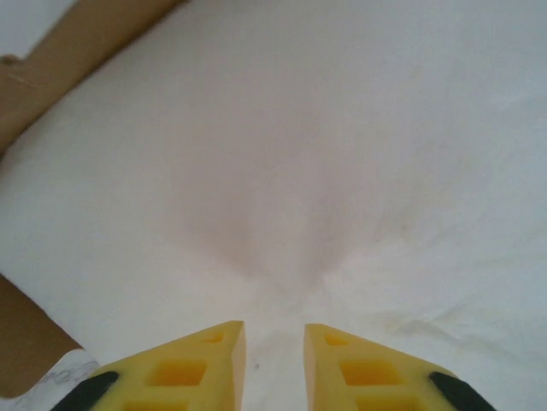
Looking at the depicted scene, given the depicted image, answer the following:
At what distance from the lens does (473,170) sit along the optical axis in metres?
0.101

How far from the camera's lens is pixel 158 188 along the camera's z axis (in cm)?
10.7

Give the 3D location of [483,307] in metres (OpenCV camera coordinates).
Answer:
(0.072, 0.034, 0.114)

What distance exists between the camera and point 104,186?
0.353 feet

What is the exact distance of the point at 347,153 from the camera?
0.101 m

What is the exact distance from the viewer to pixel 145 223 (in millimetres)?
110

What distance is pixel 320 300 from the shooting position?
0.114 meters

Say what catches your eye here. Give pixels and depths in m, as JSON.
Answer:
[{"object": "white napkins", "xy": [282, 154], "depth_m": 0.102}]

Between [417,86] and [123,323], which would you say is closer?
[417,86]

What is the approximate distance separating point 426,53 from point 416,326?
0.088 meters

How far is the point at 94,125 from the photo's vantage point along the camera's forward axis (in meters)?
0.102

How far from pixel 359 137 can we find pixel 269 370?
0.287ft

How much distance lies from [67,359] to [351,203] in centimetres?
15.4

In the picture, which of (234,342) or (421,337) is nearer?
(234,342)

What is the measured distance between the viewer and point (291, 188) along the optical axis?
0.105 metres

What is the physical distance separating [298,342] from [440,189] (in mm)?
70

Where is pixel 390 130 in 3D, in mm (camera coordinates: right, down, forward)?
(34, -23, 99)

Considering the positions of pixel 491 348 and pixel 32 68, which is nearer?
pixel 32 68
